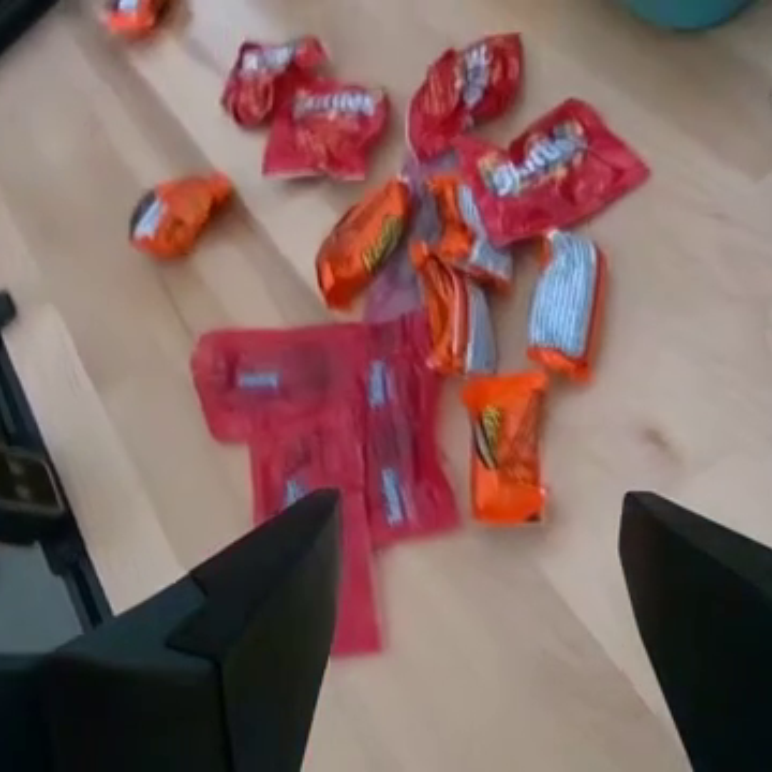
After a quarter turn clockwise of the image, which of the small red packet @ (x=547, y=181) or the orange candy @ (x=505, y=397) lies closer to the right edge? The small red packet.
In top-left-origin pixel coordinates, would checking whether the y of the orange candy @ (x=505, y=397) is below the y of the small red packet @ (x=547, y=181) numerically return true? No.
